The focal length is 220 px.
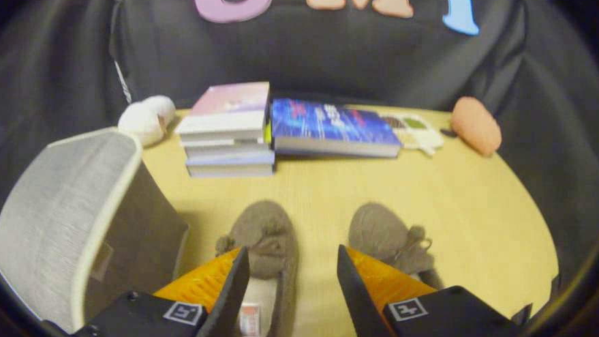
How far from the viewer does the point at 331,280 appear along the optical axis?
0.25 m

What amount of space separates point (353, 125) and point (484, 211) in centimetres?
34.7

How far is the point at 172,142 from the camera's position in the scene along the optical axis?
494mm

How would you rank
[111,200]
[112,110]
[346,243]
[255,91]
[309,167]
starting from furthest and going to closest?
[112,110] → [255,91] → [309,167] → [346,243] → [111,200]

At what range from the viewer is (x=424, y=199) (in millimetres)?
352

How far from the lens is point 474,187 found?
369 mm

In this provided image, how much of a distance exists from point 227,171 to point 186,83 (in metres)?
0.56

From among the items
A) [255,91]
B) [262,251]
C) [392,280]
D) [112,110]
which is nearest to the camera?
[392,280]

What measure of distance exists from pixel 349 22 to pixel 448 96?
488 millimetres

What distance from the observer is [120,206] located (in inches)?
6.49

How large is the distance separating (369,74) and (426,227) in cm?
59.6

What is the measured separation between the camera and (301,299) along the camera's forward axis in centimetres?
22.5

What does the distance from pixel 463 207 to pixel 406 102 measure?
547 mm

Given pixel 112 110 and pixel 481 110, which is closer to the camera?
pixel 481 110

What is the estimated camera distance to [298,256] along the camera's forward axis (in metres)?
0.28

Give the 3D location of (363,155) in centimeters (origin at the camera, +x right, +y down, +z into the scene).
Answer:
(13.0, -3.1, 44.1)

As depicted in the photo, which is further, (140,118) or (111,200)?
(140,118)

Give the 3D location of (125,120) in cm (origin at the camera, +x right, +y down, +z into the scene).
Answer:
(-42.5, -13.5, 41.5)

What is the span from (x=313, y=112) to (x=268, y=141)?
6.44 inches

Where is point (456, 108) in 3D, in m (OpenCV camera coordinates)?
(0.477, -0.206, 0.533)

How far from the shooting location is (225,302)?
8.0 centimetres

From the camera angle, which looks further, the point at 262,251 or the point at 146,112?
the point at 146,112

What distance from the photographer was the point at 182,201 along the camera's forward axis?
349mm
